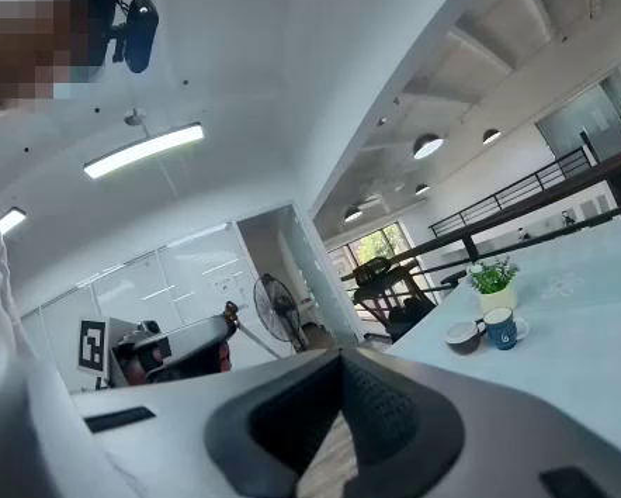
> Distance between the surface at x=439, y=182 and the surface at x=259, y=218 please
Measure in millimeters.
Close to 6078 mm.
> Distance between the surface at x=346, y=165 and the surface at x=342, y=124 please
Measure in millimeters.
Close to 509 mm.
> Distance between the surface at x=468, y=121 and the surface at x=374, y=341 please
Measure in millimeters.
Close to 6065 mm.
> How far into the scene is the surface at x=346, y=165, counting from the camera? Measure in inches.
It's 89.7 in away.
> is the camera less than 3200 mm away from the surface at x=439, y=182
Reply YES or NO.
NO
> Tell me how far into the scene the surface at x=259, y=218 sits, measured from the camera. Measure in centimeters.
319.2 cm.
